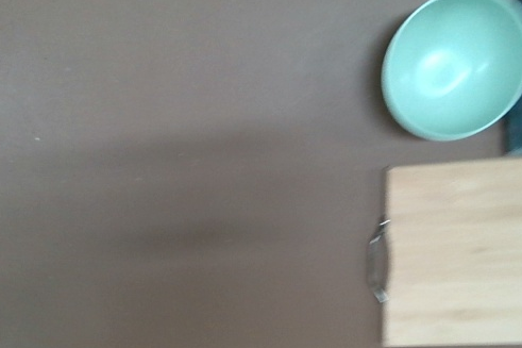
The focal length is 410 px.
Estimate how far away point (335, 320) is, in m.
0.546
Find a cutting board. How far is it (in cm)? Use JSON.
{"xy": [483, 245], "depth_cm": 48.0}
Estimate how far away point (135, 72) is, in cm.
47.0
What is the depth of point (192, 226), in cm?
52.4
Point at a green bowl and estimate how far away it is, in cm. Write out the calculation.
Location: (458, 63)
Endpoints: (411, 14), (507, 111)
Size in the image = √((507 − 411)² + (111 − 14)²) = 136 px
True size ≈ 13.2 cm
Distance from the camera = focal length × true size ÷ size in the image = 410 × 13.2 ÷ 136 = 39.8 cm
